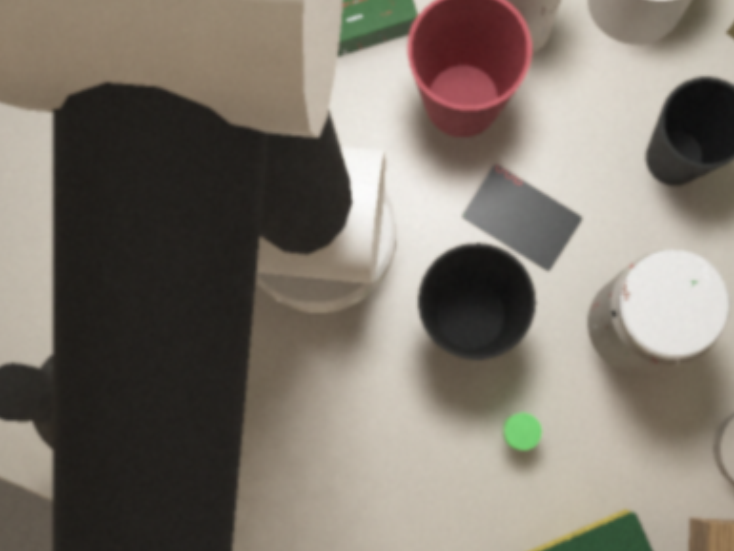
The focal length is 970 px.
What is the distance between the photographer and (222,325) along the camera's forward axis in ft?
1.146

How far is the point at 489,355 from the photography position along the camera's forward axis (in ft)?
2.291

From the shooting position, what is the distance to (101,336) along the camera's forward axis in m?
0.338

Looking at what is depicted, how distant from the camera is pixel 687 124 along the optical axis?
78.9 cm

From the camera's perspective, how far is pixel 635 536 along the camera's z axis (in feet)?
2.375
